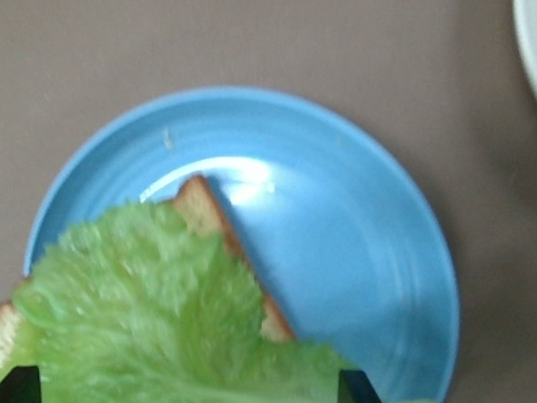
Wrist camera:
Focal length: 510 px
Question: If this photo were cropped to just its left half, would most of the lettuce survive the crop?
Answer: yes

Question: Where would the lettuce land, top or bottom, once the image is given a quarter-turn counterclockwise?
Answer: bottom

